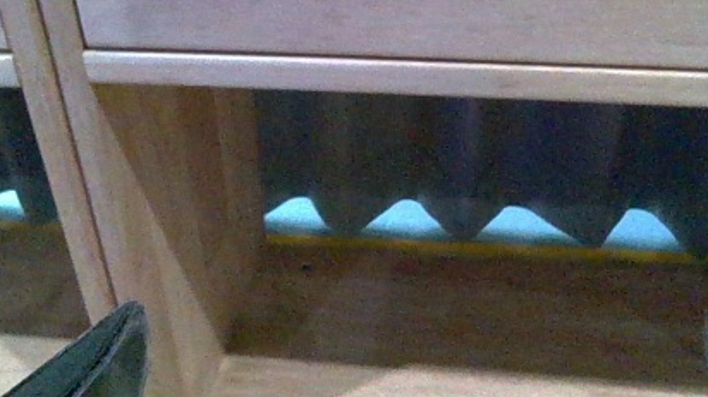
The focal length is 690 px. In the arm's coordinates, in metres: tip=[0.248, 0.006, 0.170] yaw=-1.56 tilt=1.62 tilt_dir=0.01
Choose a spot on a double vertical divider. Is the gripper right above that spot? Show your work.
Double vertical divider: pixel (42, 98)
Going straight down, the gripper lands: below the image
Gap right in the image ≈ -0.188 m
Gap up in the image ≈ 0.268 m
Image right, in the arm's axes = (cos(yaw), sin(yaw)) = (cos(-1.56), sin(-1.56)) = (0.011, -1.000)
Image up, in the arm's axes = (-sin(yaw), cos(yaw)) = (1.000, 0.011)
Move = gap right * image right + gap up * image up = -0.188 * (0.011, -1.000) + 0.268 * (1.000, 0.011) = (0.266, 0.191) m
Goal = tip + move = (0.248, 0.006) + (0.266, 0.191) = (0.514, 0.197) m
Distance to move = sqrt(0.266^2 + 0.191^2) = 0.327 m
Lined up (within 0.02 m)? 0.327 >= 0.02, so no
